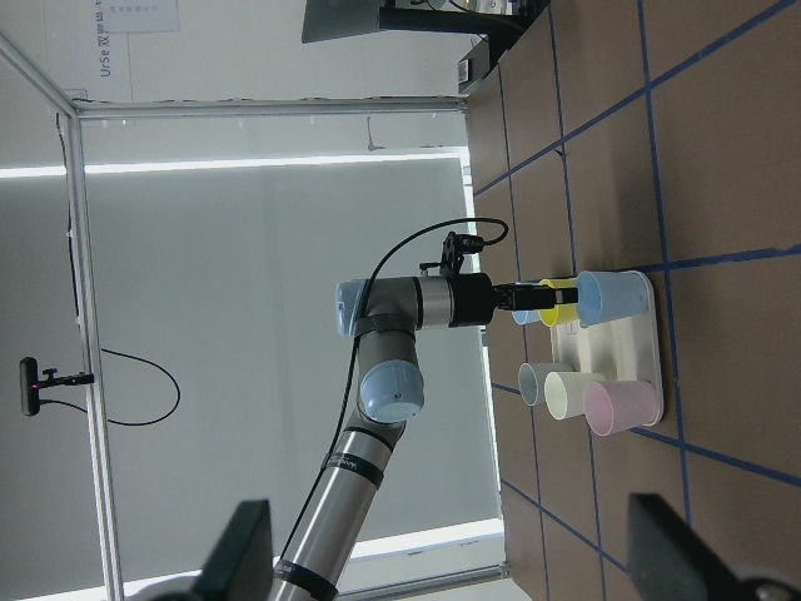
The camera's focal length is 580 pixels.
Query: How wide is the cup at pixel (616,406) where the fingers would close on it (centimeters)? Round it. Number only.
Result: 6
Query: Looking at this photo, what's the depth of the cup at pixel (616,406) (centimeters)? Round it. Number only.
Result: 78
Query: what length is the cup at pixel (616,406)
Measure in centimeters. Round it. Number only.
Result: 10
